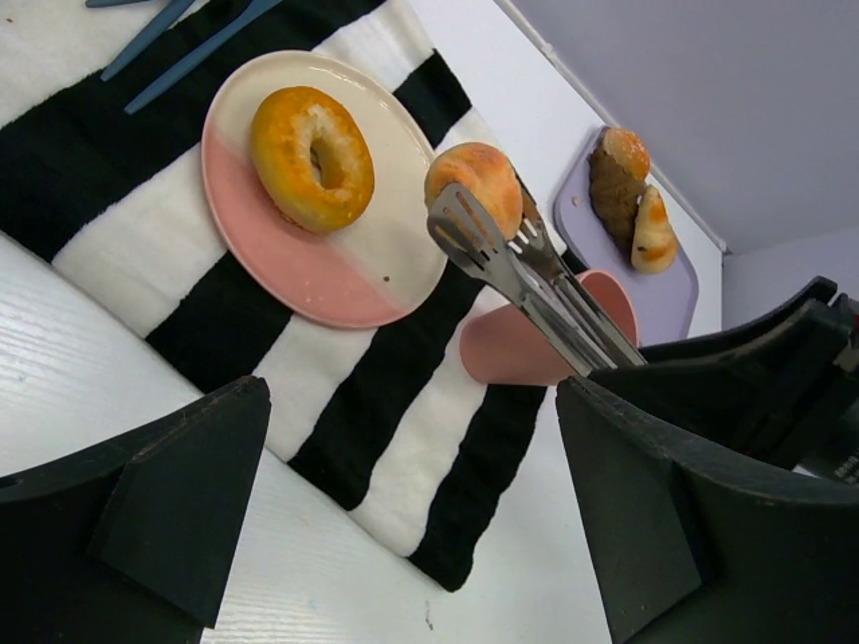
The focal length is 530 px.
Which side of the fingers is the pink cup on, and how far over? Round it. Use a full sentence. -> The left/right gap between the gripper fingers and the pink cup measures 6cm right.
What's the camera's distance to the bagel at pixel [299, 128]? Round it. Use a full sentence. -> The scene depth at the bagel at pixel [299, 128] is 33cm.
how much further forward from the jaw tips to the pink-and-white plate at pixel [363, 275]
Round it. Use a full sentence. -> Along the gripper's pointing direction, the pink-and-white plate lies ahead of the fingertips by 20cm.
Compared with the jaws, is the bagel at pixel [299, 128] on the left or the right? Use a full sentence. -> The bagel at pixel [299, 128] is positioned to the gripper's left.
